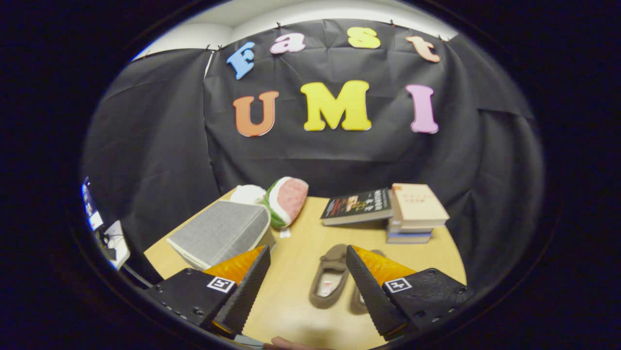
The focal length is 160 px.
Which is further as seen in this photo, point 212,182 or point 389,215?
point 212,182

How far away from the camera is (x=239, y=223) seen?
0.339 metres

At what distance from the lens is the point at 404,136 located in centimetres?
68.3

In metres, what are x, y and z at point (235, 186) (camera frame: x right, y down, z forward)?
(-0.593, 0.074, 1.052)

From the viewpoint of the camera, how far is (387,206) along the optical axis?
1.560 feet

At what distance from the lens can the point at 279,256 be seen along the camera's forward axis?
0.426 metres

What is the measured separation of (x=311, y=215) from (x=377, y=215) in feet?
0.981

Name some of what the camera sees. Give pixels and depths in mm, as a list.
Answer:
- shoes (335, 282): 321 mm
- storage box (220, 232): 300 mm

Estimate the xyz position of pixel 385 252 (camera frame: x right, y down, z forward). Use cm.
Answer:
(22.7, 27.4, 40.9)

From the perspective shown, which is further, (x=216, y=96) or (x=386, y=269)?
(x=216, y=96)

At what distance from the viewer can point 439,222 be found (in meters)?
0.361

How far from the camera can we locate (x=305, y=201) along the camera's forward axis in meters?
0.792

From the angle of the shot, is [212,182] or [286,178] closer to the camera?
[286,178]

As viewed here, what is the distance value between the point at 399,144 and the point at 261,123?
0.790m

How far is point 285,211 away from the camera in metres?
0.543

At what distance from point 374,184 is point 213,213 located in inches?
30.47

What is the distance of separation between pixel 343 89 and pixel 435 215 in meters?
0.761

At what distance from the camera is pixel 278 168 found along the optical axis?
0.933 m
